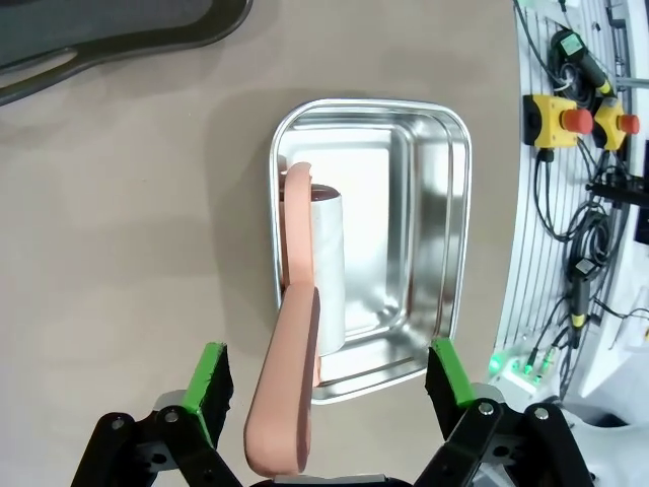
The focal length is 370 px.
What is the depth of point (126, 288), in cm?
21.5
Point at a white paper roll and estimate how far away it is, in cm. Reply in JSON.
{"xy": [328, 200], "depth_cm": 19.7}
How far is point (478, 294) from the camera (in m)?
0.331
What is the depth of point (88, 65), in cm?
15.2
